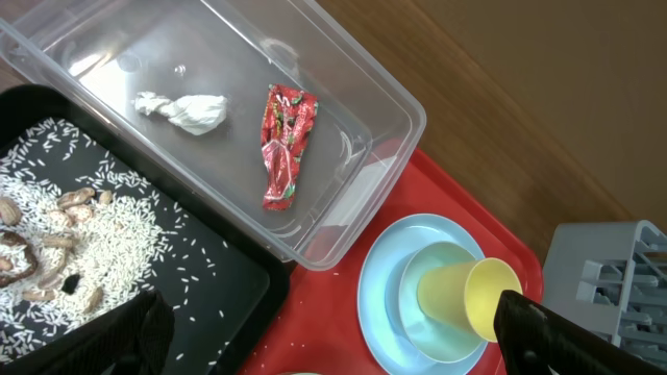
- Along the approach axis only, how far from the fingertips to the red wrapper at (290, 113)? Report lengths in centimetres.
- Along where the gripper points, the separation between its tips and the red wrapper at (290, 113) is 28.6 cm.
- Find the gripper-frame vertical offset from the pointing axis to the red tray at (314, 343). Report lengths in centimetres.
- In the gripper frame, the vertical correction needed to align with the red tray at (314, 343) is 21.2 cm down.
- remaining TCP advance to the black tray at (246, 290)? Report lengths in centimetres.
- The approach depth from the fingertips to the black tray at (246, 290) is about 17.3 cm.
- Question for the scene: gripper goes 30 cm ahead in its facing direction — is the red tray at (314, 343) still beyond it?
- No
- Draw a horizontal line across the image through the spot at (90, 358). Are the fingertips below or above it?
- The fingertips appear above the spot at (90, 358) in the image.
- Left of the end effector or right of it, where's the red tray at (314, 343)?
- With the gripper as reference, the red tray at (314, 343) sits to the left.
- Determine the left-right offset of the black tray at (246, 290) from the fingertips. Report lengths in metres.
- The lateral move that lines the hand up with the black tray at (246, 290) is 0.083 m left.
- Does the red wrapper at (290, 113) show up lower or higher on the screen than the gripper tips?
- The red wrapper at (290, 113) is higher in the camera image.
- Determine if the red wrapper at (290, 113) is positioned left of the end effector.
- Yes
